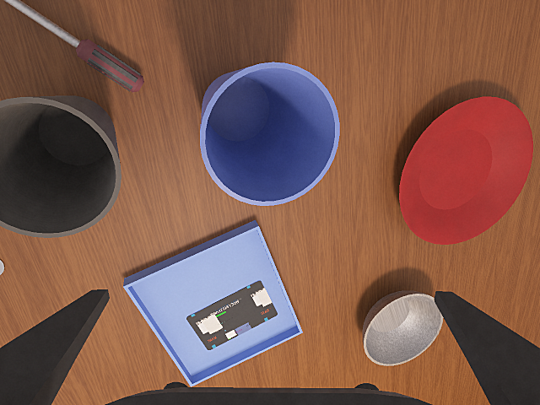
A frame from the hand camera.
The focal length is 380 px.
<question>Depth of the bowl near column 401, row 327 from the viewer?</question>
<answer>48 cm</answer>
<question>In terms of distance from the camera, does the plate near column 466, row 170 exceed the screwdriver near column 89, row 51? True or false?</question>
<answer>true</answer>
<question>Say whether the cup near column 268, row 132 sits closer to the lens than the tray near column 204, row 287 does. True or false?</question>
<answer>true</answer>
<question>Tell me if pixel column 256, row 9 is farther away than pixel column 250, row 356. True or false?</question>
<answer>false</answer>
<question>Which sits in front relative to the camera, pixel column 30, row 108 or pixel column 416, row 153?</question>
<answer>pixel column 30, row 108</answer>
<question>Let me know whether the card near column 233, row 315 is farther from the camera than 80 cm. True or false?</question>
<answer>false</answer>
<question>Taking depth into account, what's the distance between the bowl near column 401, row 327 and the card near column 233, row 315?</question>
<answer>22 cm</answer>
